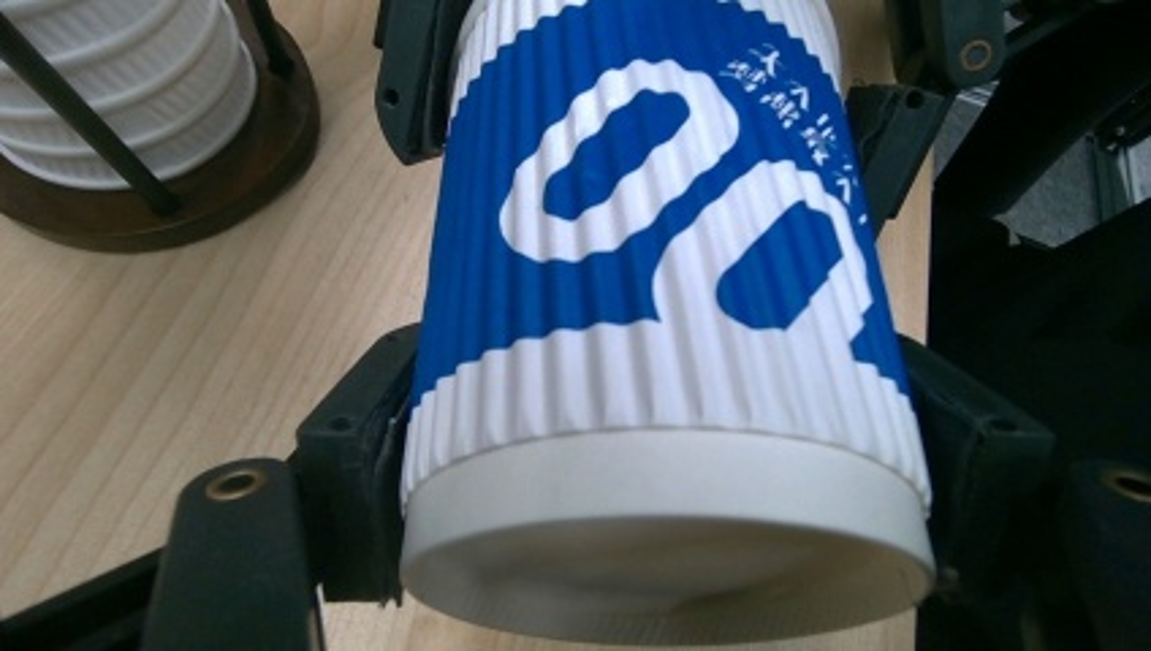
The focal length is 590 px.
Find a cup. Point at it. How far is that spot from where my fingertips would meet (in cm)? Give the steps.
Where the fingertips would meet: at (626, 364), depth ≈ 11.4 cm
Cup: at (650, 340), depth ≈ 5.3 cm
Forward = object depth - fingertip depth = 5.3 - 11.4 = -6.1 cm
Right of the fingertips ≈ -0.3 cm
Down from the fingertips ≈ -0.6 cm
Distance = √(forward² + right² + down²) = √((-6.1)² + (-0.3)² + (-0.6)²) = 6.1 cm
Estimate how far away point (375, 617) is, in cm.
15.5
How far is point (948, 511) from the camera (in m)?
0.07
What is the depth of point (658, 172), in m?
0.06
